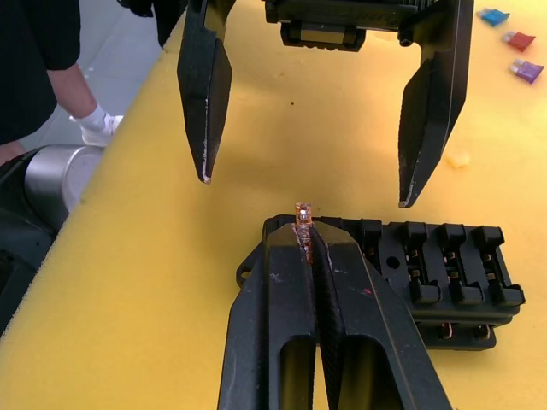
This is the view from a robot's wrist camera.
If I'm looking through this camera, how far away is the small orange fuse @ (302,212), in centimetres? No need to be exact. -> The small orange fuse @ (302,212) sits 11 cm from the camera.
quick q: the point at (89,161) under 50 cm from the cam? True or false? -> True
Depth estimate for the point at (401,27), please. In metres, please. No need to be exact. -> The z-distance from the camera to the point at (401,27) is 0.13 m.
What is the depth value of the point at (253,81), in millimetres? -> The distance from the camera to the point at (253,81) is 210 mm.
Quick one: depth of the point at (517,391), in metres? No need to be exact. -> The z-distance from the camera to the point at (517,391) is 0.13 m.
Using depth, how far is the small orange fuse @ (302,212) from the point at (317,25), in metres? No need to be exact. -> A straight line from the small orange fuse @ (302,212) to the point at (317,25) would be 0.08 m long.
